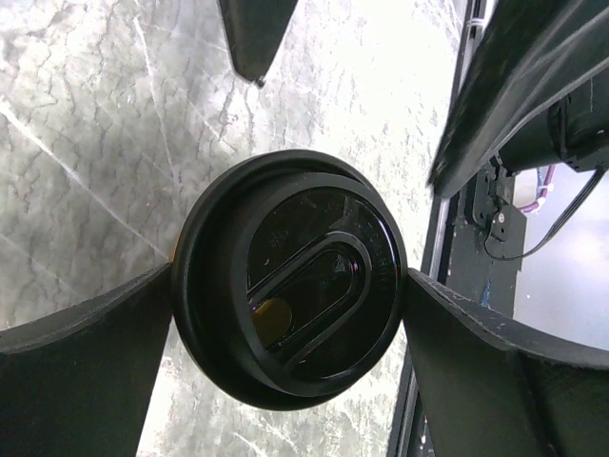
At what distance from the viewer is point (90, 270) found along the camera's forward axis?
0.181 m

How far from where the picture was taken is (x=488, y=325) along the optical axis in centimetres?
8.8

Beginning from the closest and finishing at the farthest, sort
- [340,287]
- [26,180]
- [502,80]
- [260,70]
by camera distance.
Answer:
[502,80] < [340,287] < [260,70] < [26,180]

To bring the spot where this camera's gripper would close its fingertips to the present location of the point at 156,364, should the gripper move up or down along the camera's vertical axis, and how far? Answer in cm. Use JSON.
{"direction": "down", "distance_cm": 2.8}

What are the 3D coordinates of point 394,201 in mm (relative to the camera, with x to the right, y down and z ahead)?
(75, -24, 308)

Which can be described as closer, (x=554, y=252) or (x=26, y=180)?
(x=26, y=180)

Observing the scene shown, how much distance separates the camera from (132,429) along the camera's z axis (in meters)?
0.109

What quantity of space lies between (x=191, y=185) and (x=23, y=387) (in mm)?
156

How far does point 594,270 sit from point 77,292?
0.649 m

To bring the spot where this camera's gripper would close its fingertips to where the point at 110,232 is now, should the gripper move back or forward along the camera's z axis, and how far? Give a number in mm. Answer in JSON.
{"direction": "forward", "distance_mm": 38}

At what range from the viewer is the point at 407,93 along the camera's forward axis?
331 millimetres

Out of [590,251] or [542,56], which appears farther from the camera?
[590,251]

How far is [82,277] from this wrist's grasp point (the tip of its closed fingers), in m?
0.105

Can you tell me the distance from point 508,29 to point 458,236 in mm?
308

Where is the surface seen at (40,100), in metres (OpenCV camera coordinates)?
(-0.125, -0.062, 0.175)

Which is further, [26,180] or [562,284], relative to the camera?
[562,284]

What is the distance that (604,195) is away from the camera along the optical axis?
598mm

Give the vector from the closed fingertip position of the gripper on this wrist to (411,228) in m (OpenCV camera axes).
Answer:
(0.098, -0.020, 0.169)

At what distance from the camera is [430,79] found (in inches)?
13.90

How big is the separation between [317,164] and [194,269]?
0.178ft

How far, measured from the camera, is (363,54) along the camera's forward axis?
303 mm

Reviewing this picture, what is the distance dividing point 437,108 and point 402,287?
27.6cm

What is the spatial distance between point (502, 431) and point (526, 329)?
0.084 feet

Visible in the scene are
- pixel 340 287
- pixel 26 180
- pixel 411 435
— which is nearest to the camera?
pixel 340 287

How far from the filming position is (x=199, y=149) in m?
0.217

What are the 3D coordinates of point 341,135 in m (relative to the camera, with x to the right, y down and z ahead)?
(0.029, -0.072, 0.281)

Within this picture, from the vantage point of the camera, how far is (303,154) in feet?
0.415
